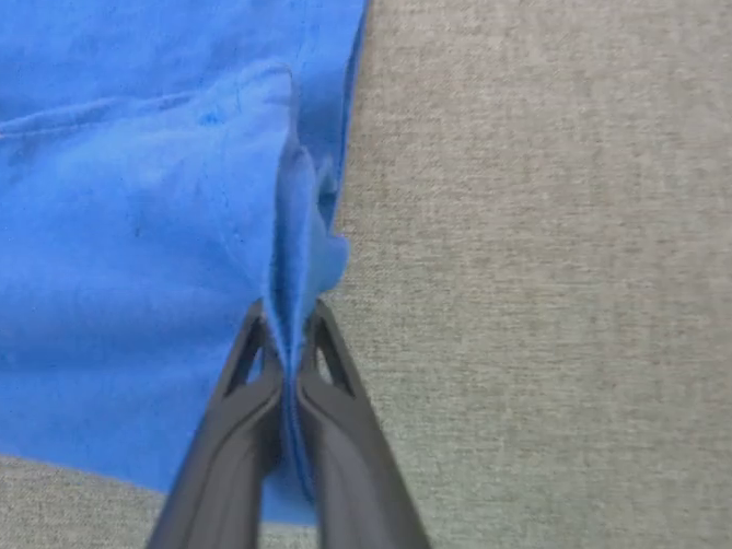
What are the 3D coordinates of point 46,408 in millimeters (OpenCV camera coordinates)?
(-86, 36, 136)

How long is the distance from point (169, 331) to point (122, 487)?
0.053 m

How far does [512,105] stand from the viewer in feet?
0.538

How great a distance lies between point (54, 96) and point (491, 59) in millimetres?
131

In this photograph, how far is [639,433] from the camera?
157 mm

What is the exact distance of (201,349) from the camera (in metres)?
0.133

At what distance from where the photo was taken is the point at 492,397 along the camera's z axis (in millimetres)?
155

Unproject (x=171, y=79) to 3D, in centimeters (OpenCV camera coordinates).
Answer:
(-5.6, -5.7, 14.7)

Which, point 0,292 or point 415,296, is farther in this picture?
point 415,296

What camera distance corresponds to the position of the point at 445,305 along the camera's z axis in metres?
0.155

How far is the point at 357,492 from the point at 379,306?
8.9 centimetres

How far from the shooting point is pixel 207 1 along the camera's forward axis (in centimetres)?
15.4

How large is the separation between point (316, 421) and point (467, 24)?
0.457ft

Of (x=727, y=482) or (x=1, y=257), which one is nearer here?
(x=1, y=257)

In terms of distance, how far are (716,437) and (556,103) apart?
102 millimetres

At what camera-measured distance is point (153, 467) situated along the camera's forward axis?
0.139m

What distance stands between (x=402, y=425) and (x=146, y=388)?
0.069 meters

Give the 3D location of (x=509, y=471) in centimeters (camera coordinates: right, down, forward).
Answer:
(3.8, 5.3, 15.4)

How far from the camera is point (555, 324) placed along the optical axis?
15.7 cm

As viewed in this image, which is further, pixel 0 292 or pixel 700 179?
pixel 700 179

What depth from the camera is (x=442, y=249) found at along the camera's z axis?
0.157m
